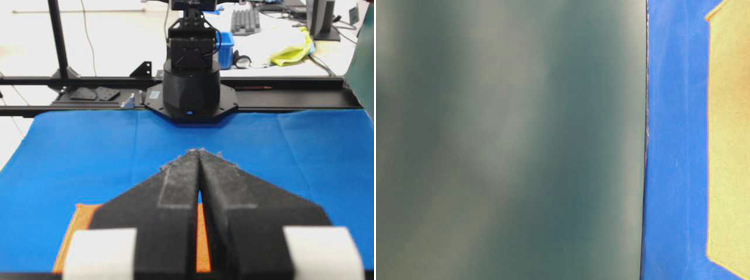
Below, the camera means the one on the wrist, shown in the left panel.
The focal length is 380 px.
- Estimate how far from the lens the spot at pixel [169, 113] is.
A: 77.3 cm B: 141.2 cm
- A
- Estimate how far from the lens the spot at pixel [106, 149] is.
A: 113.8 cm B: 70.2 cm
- B
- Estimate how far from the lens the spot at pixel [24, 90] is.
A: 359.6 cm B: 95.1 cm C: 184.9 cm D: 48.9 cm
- B
